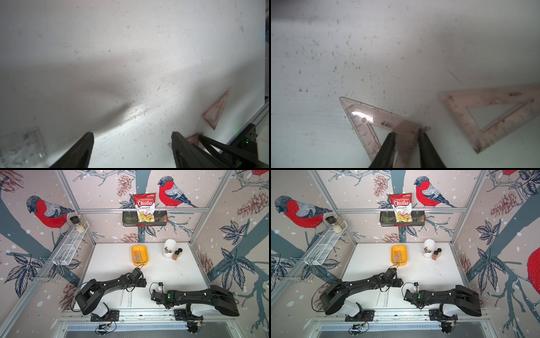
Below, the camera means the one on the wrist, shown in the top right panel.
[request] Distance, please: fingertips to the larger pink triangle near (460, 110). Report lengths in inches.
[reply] 2 in
